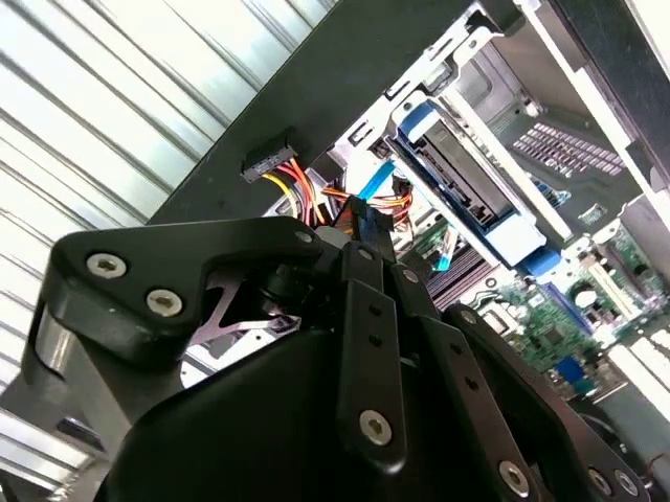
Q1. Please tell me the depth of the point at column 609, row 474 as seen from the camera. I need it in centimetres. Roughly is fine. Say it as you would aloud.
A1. eight centimetres

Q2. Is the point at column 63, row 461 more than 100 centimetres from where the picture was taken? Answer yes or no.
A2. no

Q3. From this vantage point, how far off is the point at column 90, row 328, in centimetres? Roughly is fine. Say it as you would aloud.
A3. seven centimetres

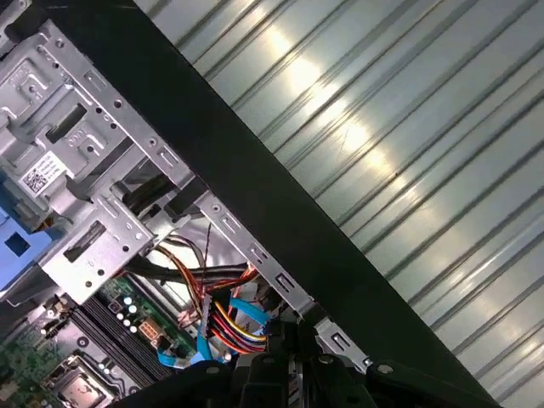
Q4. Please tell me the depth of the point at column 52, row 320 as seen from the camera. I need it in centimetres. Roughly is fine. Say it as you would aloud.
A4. thirty-four centimetres

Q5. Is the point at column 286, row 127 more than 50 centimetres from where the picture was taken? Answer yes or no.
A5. no

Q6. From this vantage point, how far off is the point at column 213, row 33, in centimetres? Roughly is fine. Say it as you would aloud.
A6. thirty-three centimetres

